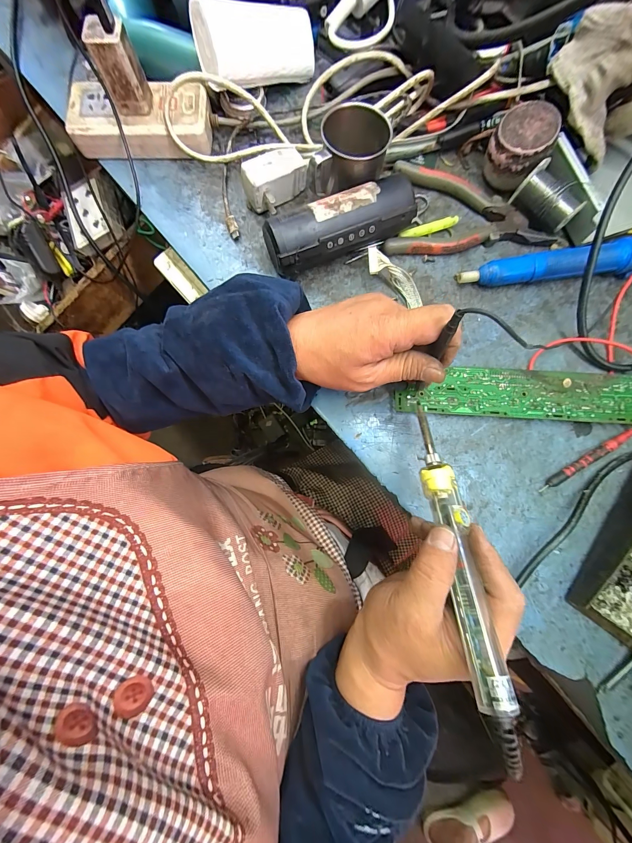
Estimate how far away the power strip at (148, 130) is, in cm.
33.9
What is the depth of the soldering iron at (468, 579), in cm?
21.4
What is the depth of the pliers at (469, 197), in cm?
33.9
